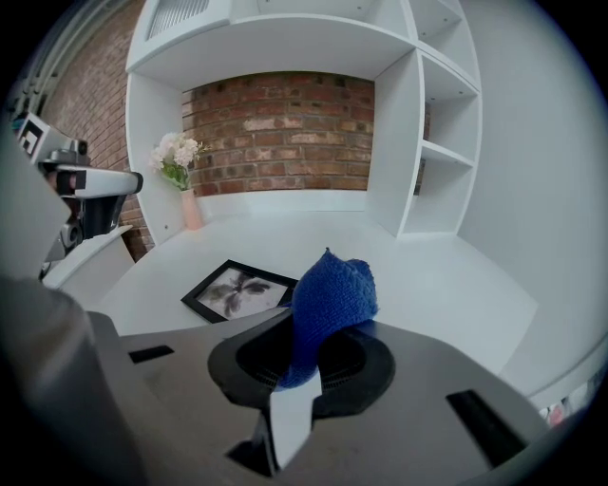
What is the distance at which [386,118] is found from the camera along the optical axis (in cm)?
32.6

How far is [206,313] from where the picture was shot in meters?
0.16

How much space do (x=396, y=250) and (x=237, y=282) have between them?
35.1cm

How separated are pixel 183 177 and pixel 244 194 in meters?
0.22

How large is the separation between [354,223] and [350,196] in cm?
13.9

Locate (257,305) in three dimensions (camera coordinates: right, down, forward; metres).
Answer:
(-0.065, 0.089, 0.179)

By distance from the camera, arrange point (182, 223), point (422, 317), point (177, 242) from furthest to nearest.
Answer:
point (182, 223) → point (177, 242) → point (422, 317)

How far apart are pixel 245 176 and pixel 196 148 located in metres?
0.26

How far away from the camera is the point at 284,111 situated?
43.0cm

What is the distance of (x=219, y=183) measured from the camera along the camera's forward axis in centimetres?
54.1

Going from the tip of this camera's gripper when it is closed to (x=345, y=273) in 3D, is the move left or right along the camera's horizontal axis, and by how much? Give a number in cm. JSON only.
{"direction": "right", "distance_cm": 3.0}

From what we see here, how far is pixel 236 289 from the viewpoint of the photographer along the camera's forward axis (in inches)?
7.88

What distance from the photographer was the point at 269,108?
0.42 m

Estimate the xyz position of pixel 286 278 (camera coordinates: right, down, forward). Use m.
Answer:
(-0.030, 0.062, 0.220)

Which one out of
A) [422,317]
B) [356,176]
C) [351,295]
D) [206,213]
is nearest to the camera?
[351,295]

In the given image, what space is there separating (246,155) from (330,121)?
35.0 cm

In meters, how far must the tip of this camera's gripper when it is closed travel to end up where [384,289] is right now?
0.18

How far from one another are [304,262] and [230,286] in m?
0.14

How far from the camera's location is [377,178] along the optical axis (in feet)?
1.43

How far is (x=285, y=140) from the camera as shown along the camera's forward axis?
487 millimetres

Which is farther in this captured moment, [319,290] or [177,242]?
[177,242]

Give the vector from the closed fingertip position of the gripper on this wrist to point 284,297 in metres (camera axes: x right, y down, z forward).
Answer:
(-0.023, 0.029, 0.085)

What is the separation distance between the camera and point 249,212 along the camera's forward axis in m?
0.53

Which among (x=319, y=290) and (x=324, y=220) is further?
(x=324, y=220)

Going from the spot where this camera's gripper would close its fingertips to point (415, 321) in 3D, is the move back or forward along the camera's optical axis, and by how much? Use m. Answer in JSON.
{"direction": "forward", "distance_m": 0.059}

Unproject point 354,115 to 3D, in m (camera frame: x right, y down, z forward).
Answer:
(0.192, -0.488, 0.446)

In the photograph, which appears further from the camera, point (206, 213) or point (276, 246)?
point (206, 213)
